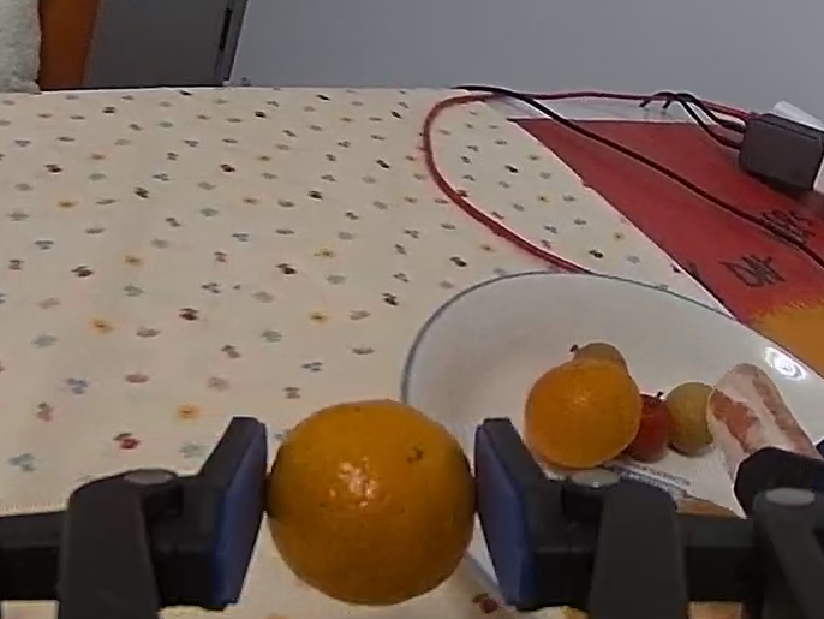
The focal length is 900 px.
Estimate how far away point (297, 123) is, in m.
0.508
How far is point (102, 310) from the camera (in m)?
0.325
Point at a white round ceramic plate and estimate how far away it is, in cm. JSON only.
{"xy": [470, 370], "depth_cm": 31.1}
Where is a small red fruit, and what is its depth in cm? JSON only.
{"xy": [657, 424], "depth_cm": 31.6}
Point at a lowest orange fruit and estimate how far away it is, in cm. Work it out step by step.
Pixel: (370, 489)
Endpoints: (370, 400), (370, 605)
Size in pixels = 605 - 400 = 205 px
Physical size ~ 3.3 cm
Distance = focal length * physical size / size in pixels = 900 * 3.3 / 205 = 14.5 cm
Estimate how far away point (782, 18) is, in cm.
91.6
